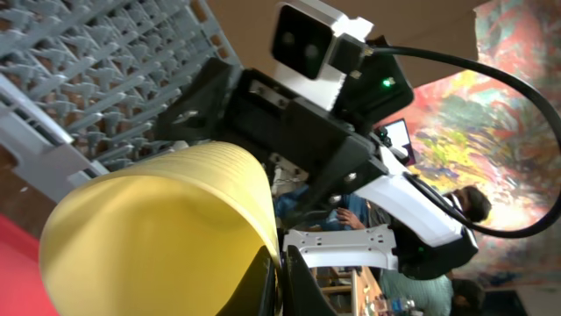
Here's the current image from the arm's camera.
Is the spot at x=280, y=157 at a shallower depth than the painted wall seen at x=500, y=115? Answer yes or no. Yes.
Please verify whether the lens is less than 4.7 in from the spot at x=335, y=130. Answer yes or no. No.
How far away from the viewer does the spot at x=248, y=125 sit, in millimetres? 224 mm.
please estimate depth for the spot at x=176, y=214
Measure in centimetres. 12.6 cm.
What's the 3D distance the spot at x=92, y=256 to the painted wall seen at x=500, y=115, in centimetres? 245.3 cm.
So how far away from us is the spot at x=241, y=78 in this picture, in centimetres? 22.0 cm.
